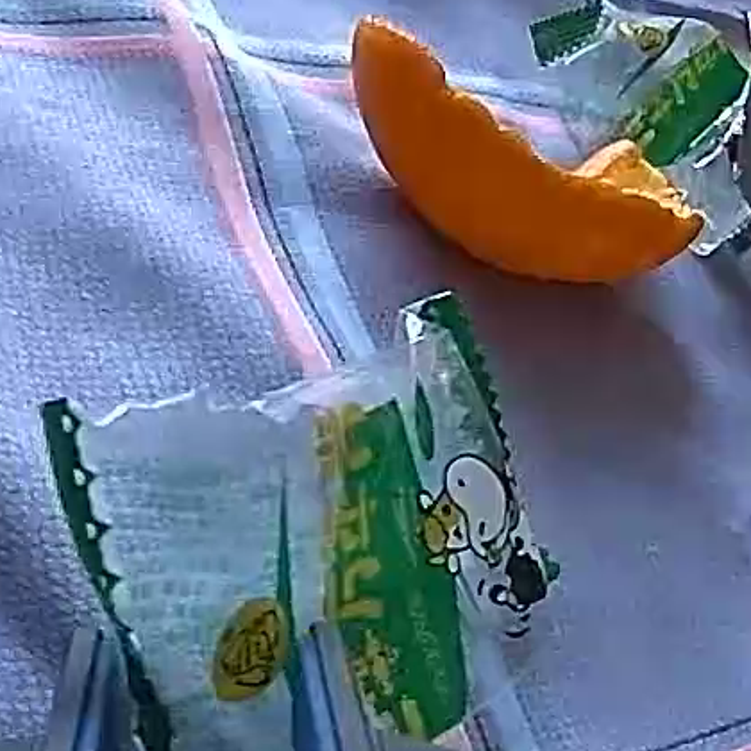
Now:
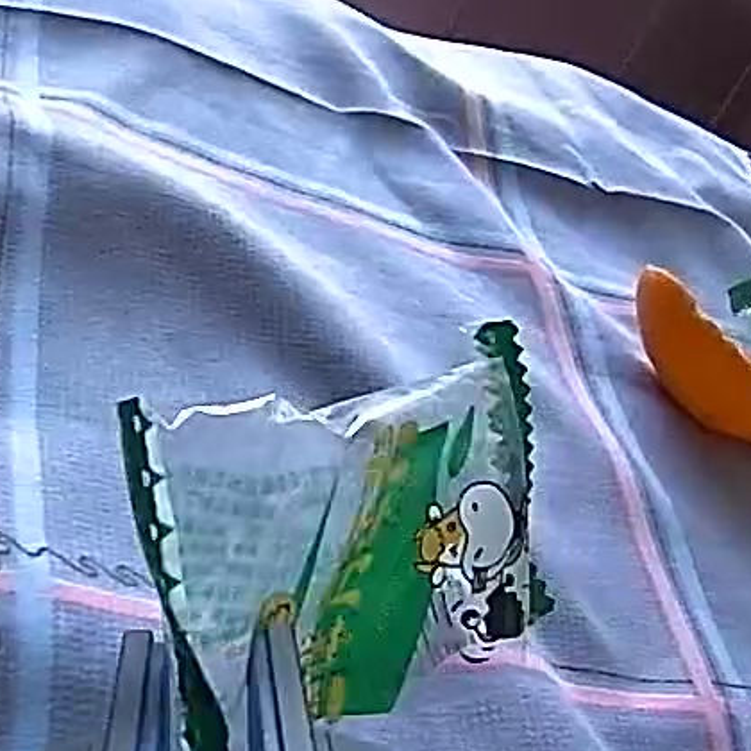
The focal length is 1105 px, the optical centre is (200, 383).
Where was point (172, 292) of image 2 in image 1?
out of view
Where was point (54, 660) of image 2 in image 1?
out of view
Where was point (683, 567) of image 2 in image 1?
hidden
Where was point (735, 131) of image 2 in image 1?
out of view
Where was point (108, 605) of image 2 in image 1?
out of view
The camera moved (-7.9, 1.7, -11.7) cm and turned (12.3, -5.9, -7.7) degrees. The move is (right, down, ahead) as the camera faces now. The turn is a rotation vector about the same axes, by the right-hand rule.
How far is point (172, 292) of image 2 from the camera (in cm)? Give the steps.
Match in image 1: out of view, so can't triangulate
Depth ≈ 25.7 cm
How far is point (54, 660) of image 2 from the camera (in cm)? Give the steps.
Match in image 1: out of view, so can't triangulate
Depth ≈ 17.8 cm
